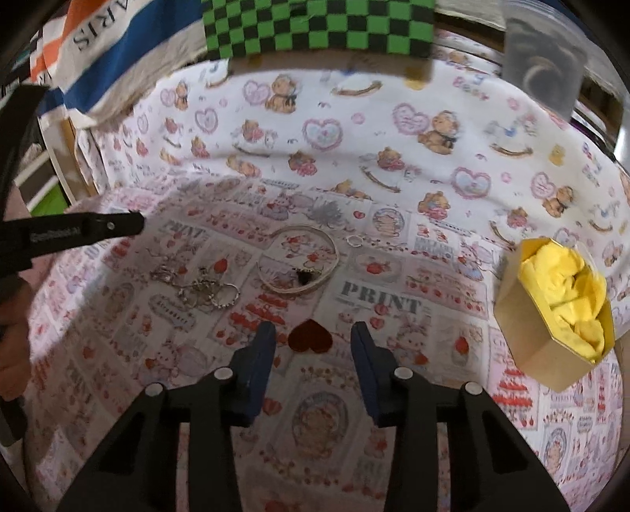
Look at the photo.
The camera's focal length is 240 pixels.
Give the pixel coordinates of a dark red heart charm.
(309, 336)

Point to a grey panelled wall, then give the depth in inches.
not visible

